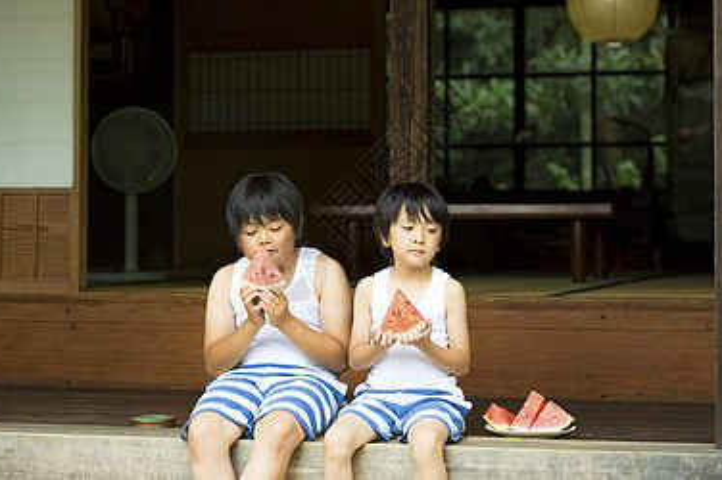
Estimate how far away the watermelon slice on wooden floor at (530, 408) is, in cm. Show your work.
Opposite edges: (540, 393), (518, 429)
True size: about 12.8 cm
Size in the image = sqrt((540 - 518)^2 + (429 - 393)^2) = 42 px
Focal length: about 1230 px
Depth = focal length * true size / size in the image = 1230 * 12.8 / 42 = 374.9 cm
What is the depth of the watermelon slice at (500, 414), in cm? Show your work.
Opposite edges: (486, 411), (510, 425)
True size: about 8.7 cm
Size in the image = sqrt((510 - 486)^2 + (425 - 411)^2) = 28 px
Depth = focal length * true size / size in the image = 1230 * 8.7 / 28 = 382.2 cm
